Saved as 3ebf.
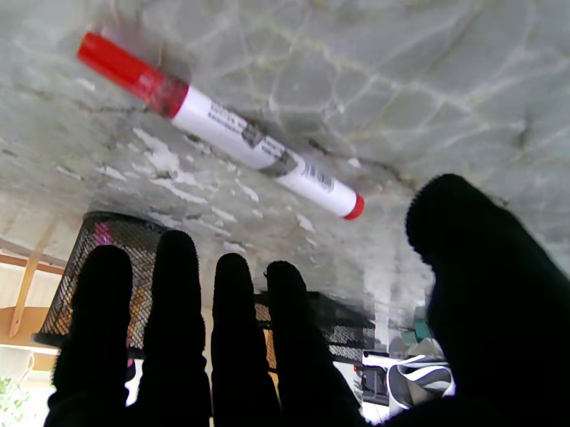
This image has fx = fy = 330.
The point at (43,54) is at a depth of 10.3 centimeters.
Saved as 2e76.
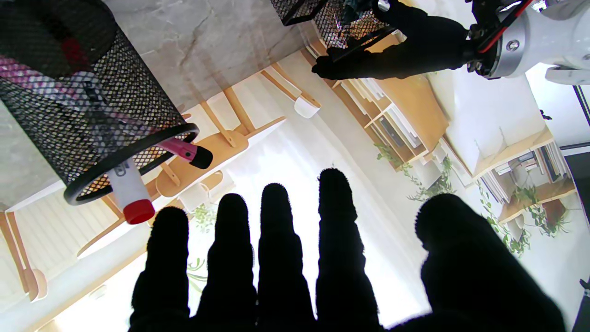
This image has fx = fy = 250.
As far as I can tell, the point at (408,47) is 30.0 centimeters from the camera.
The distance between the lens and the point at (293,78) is 53.3 centimeters.
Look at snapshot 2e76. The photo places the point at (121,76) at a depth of 15.5 centimeters.
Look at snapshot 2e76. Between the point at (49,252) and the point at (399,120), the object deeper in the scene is the point at (399,120).
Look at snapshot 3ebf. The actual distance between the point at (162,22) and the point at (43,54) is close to 5.0 centimeters.
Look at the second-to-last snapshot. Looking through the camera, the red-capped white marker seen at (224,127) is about 11.3 centimeters away.
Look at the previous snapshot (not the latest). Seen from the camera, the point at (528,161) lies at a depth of 13.2 centimeters.
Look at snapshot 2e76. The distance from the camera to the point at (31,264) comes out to 37.8 centimeters.
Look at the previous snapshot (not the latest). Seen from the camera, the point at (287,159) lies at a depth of 12.9 centimeters.
